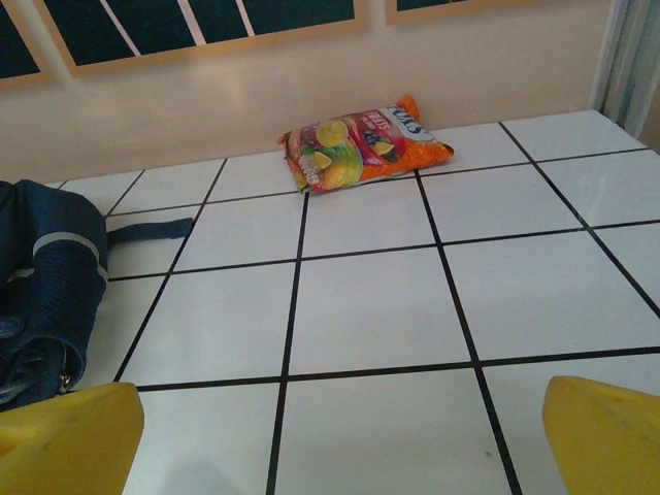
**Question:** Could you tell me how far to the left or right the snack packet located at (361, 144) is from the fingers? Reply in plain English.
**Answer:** Compared with the fingertips, the snack packet located at (361, 144) sits off to the side by 25 mm to the right.

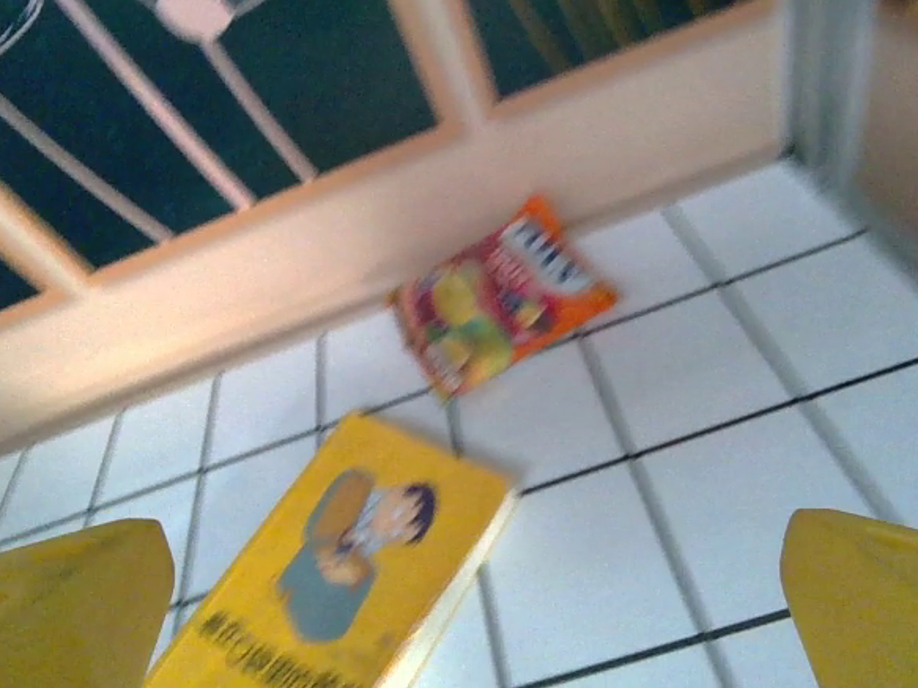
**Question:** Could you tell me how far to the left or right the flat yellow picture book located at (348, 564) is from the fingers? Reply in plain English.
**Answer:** Compared with the fingertips, the flat yellow picture book located at (348, 564) sits off to the side by 66 mm to the left.

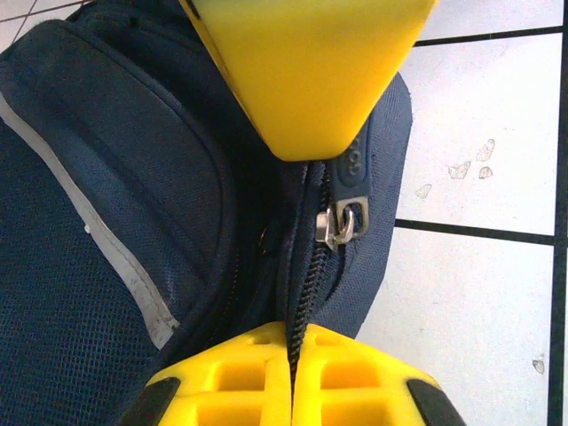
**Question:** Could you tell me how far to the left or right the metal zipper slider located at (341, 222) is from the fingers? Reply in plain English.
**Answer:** Compared with the fingertips, the metal zipper slider located at (341, 222) sits off to the side by 12 mm to the right.

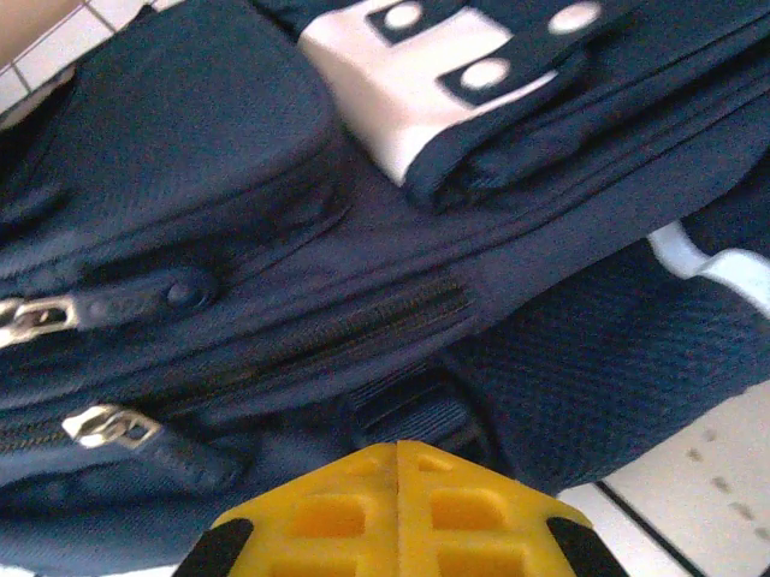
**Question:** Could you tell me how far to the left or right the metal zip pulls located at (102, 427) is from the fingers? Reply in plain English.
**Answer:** Compared with the fingertips, the metal zip pulls located at (102, 427) sits off to the side by 62 mm to the left.

